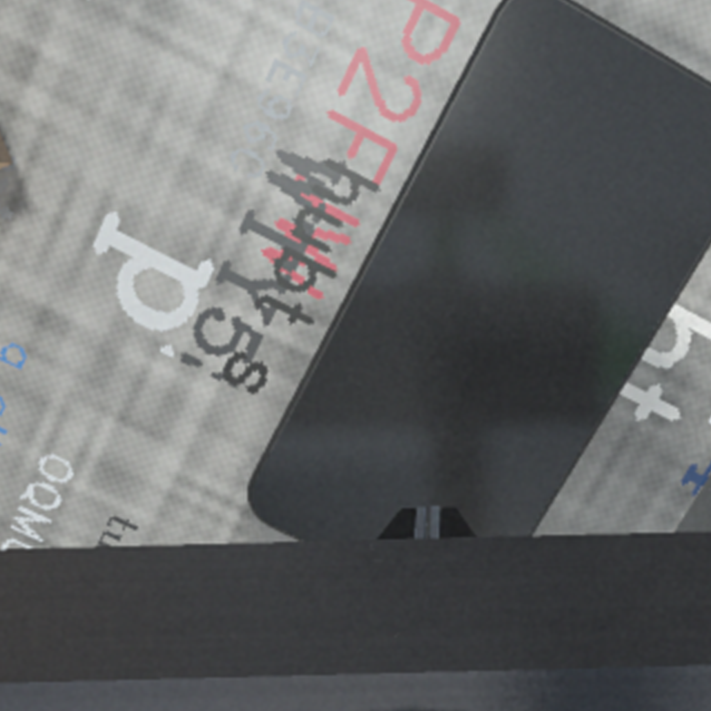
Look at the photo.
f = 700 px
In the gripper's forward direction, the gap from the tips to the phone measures 3.9cm.
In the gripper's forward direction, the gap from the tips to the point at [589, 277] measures 3.9cm.
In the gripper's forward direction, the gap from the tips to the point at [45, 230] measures 4.8cm.
